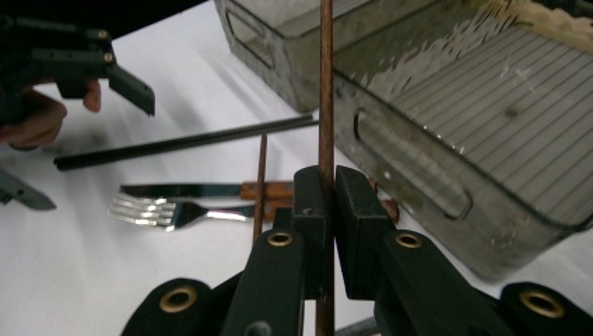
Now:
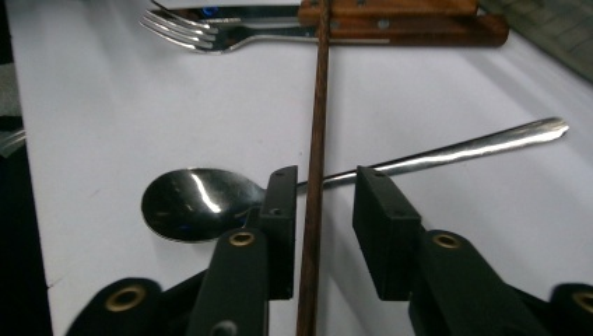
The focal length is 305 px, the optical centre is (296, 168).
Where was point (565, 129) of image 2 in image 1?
hidden
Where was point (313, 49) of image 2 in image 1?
[253, 225]
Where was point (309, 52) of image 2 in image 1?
[248, 231]
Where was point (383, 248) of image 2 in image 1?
on the gripper
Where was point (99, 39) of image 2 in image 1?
[75, 213]
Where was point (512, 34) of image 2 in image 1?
[406, 210]
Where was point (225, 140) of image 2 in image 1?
hidden
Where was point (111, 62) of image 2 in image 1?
[83, 237]
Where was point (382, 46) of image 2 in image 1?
hidden
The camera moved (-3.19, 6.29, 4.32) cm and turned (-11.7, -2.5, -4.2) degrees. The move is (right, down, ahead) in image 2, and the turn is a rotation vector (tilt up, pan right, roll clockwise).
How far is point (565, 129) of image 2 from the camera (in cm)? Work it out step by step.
Same point in image 1: hidden, so can't triangulate
Estimated depth ≈ 13.2 cm
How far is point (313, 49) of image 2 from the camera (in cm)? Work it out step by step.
Same point in image 1: (253, 225)
Lens distortion: small
With the camera's turn undone = (253, 225) rotated by (11.7, 2.5, 4.2) degrees = (265, 159)
Disparity in y = 159 − 49 = 110 px
Pixels from centre = 159 − 168 = -9 px
Depth = (focal length × move down − pixels from centre × move ahead) ÷ disparity = (305 × 6.29 − (-9) × 4.32) ÷ 110 = (1918.45 − (-38.88)) ÷ 110 = 1957.33 ÷ 110 = 17.8 cm
